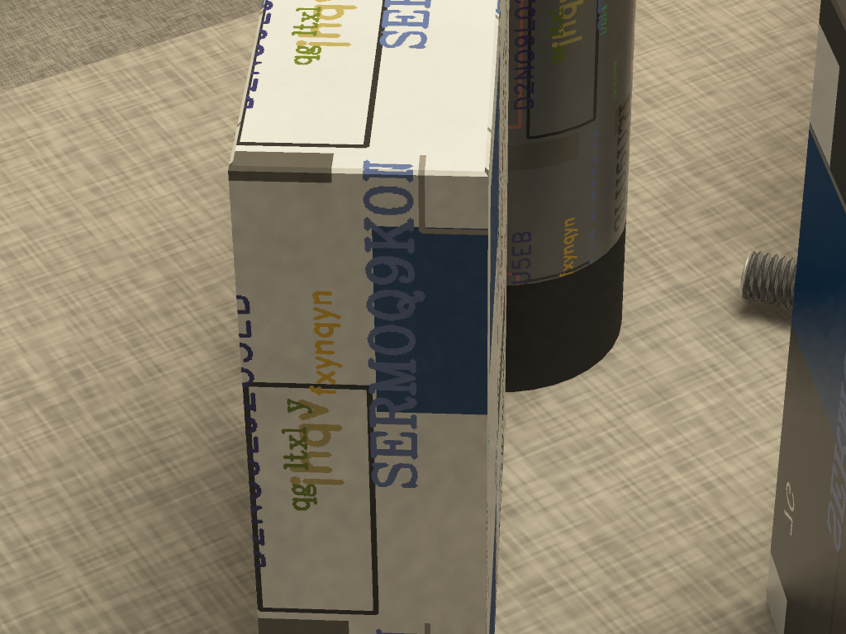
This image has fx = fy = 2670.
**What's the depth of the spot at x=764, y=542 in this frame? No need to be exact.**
about 75 cm

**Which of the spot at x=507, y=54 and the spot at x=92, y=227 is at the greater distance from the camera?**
the spot at x=92, y=227

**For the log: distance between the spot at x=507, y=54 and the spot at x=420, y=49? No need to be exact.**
about 11 cm

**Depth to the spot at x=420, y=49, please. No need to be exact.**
about 59 cm

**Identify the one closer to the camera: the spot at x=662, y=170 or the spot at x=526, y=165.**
the spot at x=526, y=165

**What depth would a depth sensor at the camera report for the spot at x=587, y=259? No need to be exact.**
about 78 cm

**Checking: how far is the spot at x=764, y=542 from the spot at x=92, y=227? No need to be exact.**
about 26 cm

